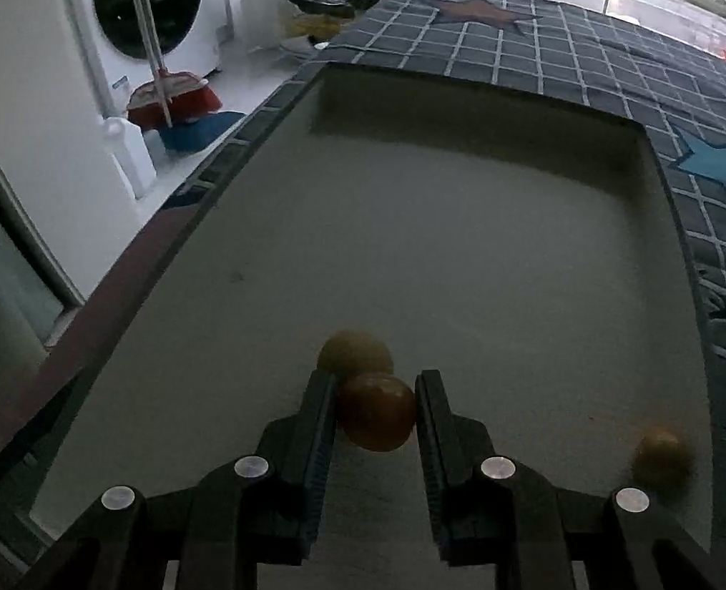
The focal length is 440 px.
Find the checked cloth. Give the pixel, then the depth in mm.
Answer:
[586, 61], 352 mm

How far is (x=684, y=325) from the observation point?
0.14 metres

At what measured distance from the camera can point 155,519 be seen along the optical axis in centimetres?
7.1

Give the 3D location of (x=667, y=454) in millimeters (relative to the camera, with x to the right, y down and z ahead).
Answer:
(102, 56, 116)

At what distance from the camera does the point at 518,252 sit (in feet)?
0.65

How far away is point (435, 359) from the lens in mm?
164

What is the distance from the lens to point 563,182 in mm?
230

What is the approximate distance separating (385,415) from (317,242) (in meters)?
0.11

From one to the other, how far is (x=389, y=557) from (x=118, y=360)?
111mm

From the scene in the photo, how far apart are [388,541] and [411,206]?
0.505 ft

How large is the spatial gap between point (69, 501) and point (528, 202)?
245mm

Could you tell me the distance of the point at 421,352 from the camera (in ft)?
0.55

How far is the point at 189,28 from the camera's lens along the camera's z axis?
1238mm

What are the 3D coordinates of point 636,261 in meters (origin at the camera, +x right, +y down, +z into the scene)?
(0.139, -0.015, 0.193)

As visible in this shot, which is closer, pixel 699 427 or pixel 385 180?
pixel 699 427

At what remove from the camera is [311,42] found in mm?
1496

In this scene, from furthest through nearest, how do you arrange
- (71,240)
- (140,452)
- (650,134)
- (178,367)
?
1. (71,240)
2. (650,134)
3. (178,367)
4. (140,452)

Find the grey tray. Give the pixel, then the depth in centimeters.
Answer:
(443, 247), 19.9 centimeters

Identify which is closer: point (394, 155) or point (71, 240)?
point (394, 155)
